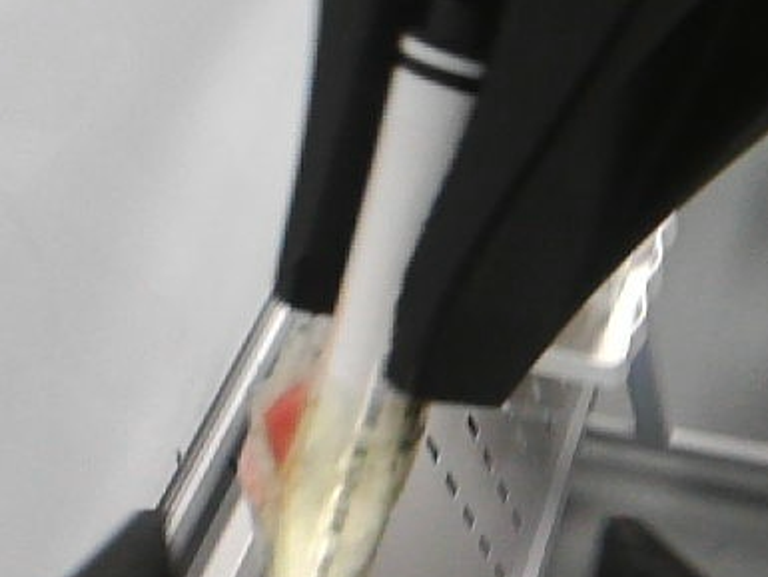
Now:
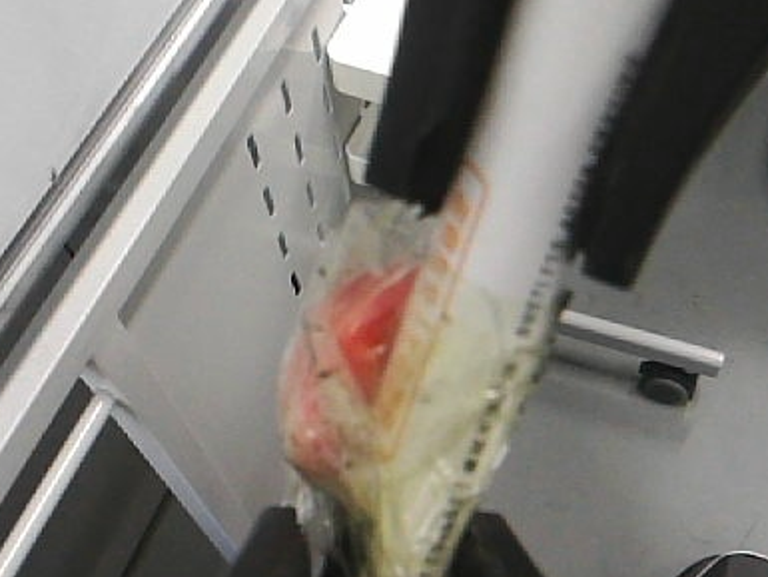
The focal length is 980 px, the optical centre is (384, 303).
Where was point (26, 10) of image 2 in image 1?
[135, 306]
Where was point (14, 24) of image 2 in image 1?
[124, 323]
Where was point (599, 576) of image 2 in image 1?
out of view
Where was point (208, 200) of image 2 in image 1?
hidden
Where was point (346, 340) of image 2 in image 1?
moved
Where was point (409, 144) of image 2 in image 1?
moved
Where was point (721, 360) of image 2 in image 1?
out of view
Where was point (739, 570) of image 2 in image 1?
out of view
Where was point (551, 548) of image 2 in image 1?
out of view
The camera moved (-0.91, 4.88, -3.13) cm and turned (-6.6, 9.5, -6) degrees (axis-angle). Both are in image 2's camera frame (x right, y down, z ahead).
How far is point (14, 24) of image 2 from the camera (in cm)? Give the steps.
In image 1: (124, 323)
Lens distortion: small
With the camera's turn undone = (124, 323) rotated by (6.6, -9.5, 6) degrees = (-56, 169)
Disparity in y = 169 − 24 = 145 px
Pixels from centre = 169 − 303 = -134 px
Depth = (focal length × move down − pixels from centre × move ahead) / disparity = (980 × 4.88 − (-134) × (-3.13)) / 145 = (4782.4 − 419.42) / 145 = 4362.98 / 145 = 30.1 cm
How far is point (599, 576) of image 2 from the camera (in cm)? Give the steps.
In image 1: out of view, so can't triangulate
Estimated depth ≈ 107.0 cm
